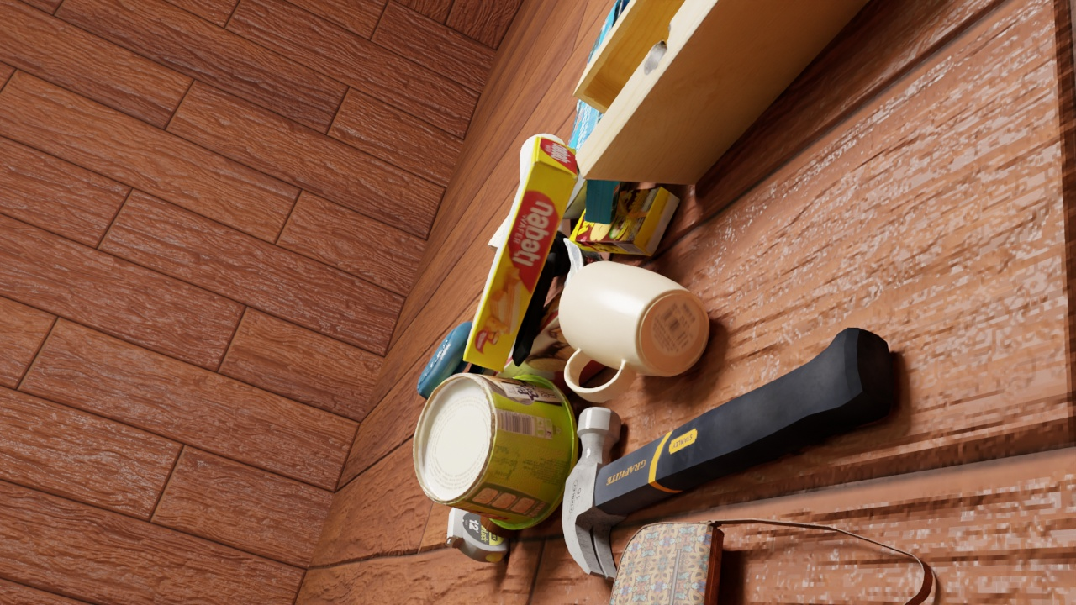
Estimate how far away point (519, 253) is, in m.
0.684
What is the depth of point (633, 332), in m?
0.538
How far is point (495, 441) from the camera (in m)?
0.663
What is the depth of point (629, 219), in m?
0.758
